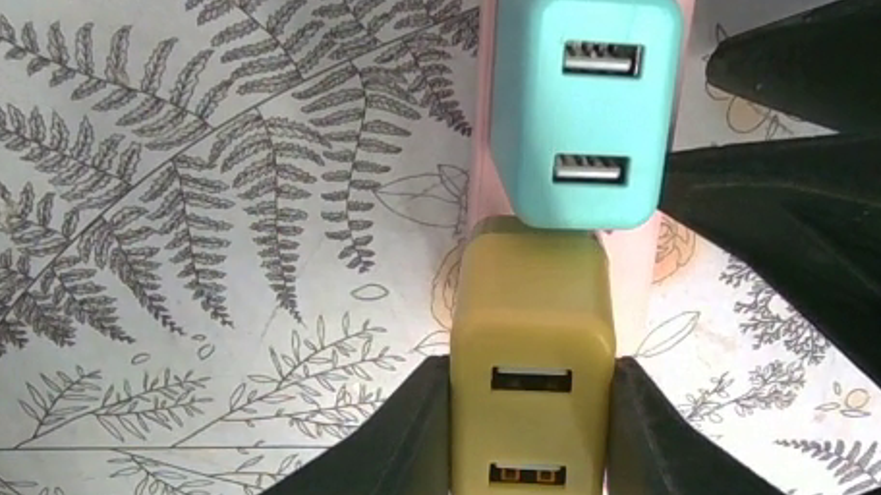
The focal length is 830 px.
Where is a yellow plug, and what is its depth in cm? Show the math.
Pixel: (532, 325)
Edges: (451, 369), (611, 369)
Size in the image = 611 − 451 = 160 px
Real size ≈ 2.5 cm
Depth = focal length × real size ÷ size in the image = 830 × 2.5 ÷ 160 = 13.0 cm
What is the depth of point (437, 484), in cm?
10.2
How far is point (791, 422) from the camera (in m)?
0.256
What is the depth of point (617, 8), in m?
0.126
